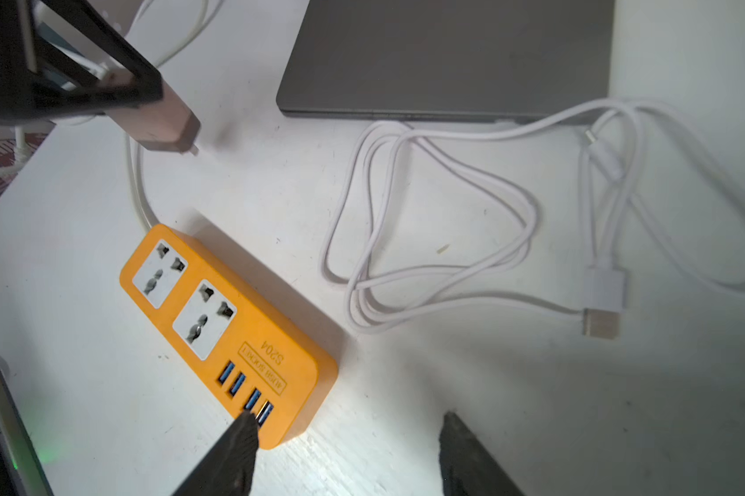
How far must the jaws travel forward to reach the level of the orange power strip? Roughly is fine. -> The orange power strip: 2 inches.
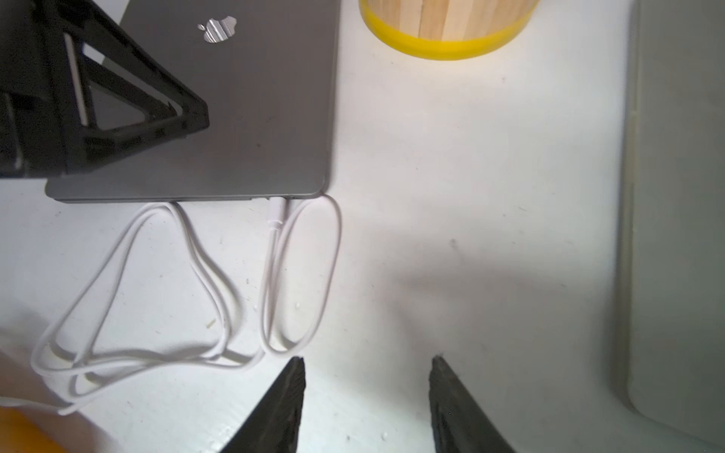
How far must the jaws travel forward to reach the level of the silver laptop at [253, 52]? Roughly is fine. -> The silver laptop at [253, 52]: 8 inches.
